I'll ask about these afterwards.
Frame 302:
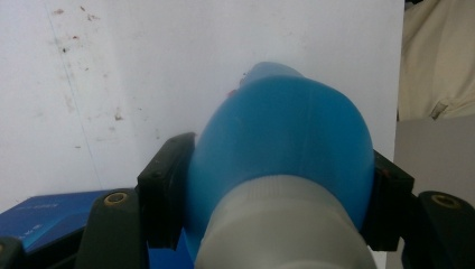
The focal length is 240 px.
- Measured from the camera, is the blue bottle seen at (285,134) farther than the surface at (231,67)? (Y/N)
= N
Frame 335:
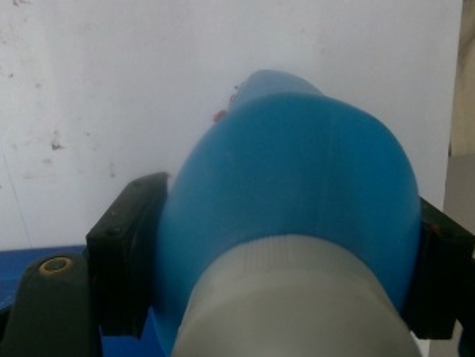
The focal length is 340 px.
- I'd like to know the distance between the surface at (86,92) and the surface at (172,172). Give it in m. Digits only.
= 0.073
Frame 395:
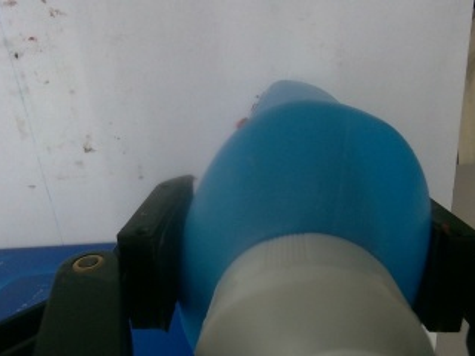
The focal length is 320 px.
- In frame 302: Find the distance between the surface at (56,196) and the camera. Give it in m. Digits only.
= 0.248
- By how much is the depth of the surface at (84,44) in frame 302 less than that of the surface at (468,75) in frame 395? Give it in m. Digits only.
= 0.093
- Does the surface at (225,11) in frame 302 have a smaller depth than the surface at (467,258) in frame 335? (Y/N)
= N
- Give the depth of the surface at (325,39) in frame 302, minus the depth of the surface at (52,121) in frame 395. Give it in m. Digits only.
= -0.030
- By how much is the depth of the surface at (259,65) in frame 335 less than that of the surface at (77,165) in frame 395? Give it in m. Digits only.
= 0.031
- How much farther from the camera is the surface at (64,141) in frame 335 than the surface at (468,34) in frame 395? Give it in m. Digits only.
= 0.037
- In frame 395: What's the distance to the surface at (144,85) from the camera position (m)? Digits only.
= 0.211
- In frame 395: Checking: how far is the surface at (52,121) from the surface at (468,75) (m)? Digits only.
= 0.365
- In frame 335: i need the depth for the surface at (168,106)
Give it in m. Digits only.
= 0.210
